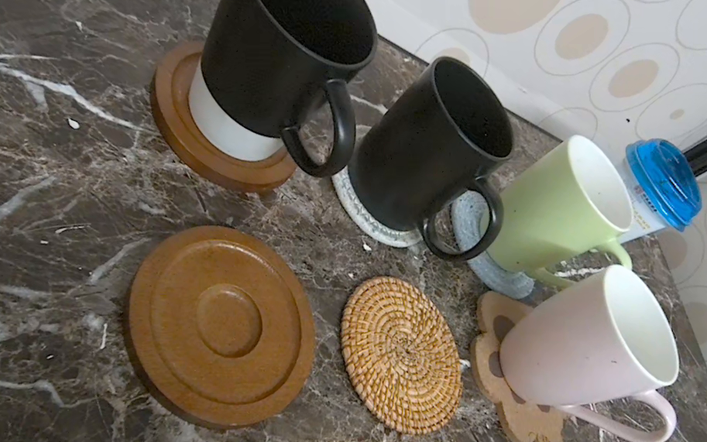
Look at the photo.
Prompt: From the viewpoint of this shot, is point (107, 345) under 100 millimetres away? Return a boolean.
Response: False

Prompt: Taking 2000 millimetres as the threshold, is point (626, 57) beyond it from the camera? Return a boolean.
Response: False

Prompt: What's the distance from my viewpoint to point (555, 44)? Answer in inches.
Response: Roughly 25.0 inches

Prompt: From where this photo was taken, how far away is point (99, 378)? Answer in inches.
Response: Roughly 9.5 inches

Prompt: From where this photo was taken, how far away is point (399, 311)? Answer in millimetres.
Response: Roughly 376 millimetres

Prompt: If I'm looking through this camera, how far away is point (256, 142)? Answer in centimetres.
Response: Roughly 33.2 centimetres

